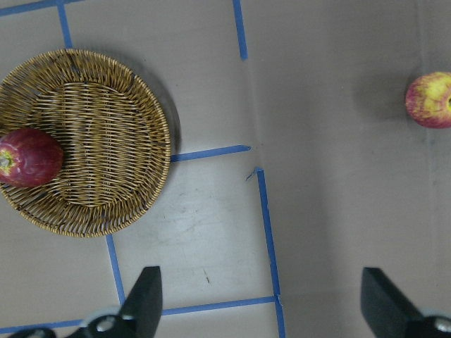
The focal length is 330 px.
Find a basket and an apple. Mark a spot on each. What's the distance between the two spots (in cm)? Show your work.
Basket: at (77, 95), depth ≈ 43.6 cm
Apple: at (428, 96), depth ≈ 38.7 cm
Difference across the image ≈ 44.0 cm
Depth difference = 43.6 − 38.7 = 4.9 cm
Straight-line distance = √(difference across the image² + depth difference²) = √(44.0² + 4.9²) = 44.3 cm
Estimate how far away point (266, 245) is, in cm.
47.6
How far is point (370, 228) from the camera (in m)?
0.470
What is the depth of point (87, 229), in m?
0.443
